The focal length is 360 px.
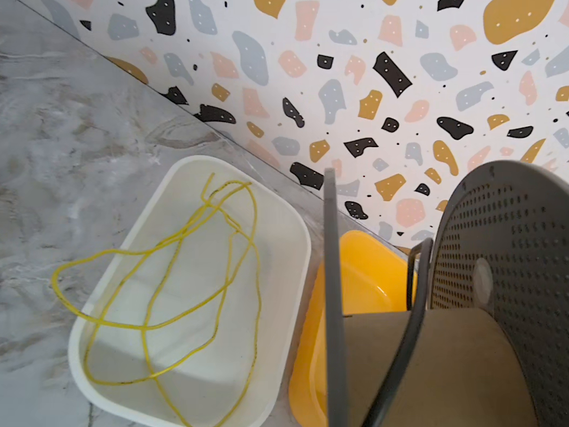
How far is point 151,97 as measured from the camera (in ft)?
1.62

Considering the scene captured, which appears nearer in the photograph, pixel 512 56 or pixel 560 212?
pixel 560 212

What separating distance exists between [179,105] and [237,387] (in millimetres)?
352

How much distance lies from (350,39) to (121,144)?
0.893 ft

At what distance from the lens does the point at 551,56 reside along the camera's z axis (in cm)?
37.4

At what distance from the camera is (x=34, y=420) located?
0.29 m

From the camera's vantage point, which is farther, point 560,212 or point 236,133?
point 236,133

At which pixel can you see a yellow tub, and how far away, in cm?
[363, 278], 52.5 cm

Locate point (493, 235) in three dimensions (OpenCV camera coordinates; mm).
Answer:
(77, 7, 122)

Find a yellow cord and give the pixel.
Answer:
(256, 260)

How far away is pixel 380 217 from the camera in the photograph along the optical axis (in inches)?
23.89

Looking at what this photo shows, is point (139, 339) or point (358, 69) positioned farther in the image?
point (358, 69)

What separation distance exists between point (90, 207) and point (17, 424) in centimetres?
18.0

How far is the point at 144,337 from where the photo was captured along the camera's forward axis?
1.147 feet

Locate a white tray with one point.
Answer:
(149, 416)

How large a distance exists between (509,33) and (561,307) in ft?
1.27

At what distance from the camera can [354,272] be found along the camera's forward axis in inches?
20.54

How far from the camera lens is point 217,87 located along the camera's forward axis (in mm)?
504

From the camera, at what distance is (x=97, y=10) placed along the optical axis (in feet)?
1.54

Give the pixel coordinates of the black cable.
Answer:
(397, 357)

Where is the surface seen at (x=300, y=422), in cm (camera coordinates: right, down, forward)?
(1.8, 20.6, 36.7)
